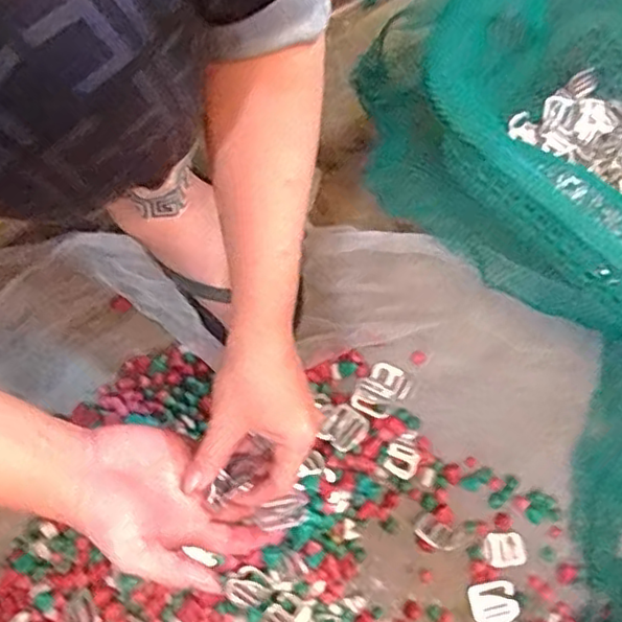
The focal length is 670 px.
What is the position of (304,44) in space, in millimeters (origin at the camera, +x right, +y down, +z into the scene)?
(-3, -148, 371)

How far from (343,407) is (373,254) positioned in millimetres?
134

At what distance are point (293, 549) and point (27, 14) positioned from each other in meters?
0.435

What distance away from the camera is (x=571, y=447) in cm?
56.1

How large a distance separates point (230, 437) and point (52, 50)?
27.6 centimetres

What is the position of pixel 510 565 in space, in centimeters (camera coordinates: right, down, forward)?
(16.3, 20.8, 54.0)

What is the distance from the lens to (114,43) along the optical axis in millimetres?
230

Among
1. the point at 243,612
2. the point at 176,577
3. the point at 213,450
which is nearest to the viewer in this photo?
the point at 176,577

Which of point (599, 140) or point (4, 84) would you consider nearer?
point (4, 84)

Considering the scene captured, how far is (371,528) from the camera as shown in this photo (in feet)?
1.789

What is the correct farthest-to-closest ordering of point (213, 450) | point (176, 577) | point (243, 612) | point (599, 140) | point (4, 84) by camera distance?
point (599, 140) > point (243, 612) > point (213, 450) > point (176, 577) > point (4, 84)

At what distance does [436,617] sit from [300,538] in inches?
4.96

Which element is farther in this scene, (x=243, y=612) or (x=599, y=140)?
(x=599, y=140)

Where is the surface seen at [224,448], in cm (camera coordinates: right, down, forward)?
(-5.7, 9.1, 43.6)

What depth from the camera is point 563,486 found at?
1.824 feet

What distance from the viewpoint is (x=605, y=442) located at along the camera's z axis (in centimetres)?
55.9

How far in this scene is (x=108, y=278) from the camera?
55.2 cm

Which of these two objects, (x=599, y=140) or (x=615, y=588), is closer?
(x=615, y=588)

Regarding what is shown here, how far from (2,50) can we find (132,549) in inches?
11.20

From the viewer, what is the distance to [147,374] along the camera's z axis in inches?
22.31

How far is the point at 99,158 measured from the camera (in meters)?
0.265

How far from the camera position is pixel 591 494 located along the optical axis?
0.554 metres

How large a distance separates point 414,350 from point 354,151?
0.196 meters
